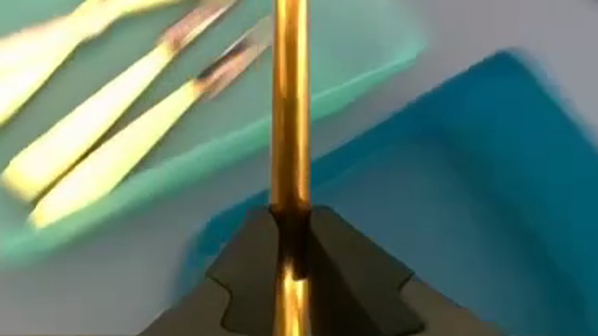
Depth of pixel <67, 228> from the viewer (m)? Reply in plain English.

The range from the camera to pixel <67, 228> is 0.24 meters.

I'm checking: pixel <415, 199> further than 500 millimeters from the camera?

No

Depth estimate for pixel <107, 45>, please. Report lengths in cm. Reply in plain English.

The estimated depth of pixel <107, 45> from the camera is 29 centimeters.

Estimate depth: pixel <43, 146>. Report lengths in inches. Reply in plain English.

Seen from the camera, pixel <43, 146> lies at a depth of 9 inches.

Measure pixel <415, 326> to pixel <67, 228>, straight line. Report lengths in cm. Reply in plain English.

Measured in 3D, the distance from pixel <415, 326> to pixel <67, 228> is 21 centimeters.

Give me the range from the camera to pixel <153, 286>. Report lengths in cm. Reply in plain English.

The depth of pixel <153, 286> is 25 centimeters.

